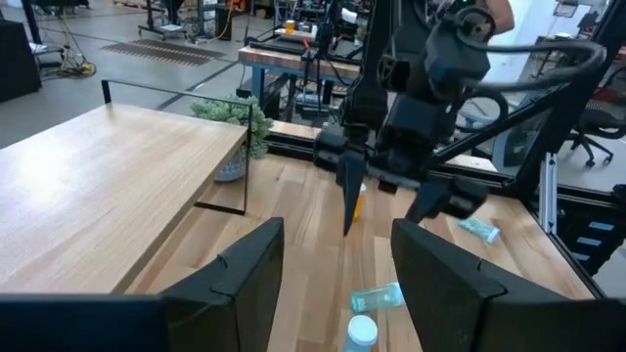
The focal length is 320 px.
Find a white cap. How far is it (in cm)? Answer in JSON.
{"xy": [362, 326], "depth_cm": 28.9}
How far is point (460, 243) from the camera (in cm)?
50.8
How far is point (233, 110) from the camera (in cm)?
51.7
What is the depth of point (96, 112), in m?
0.399
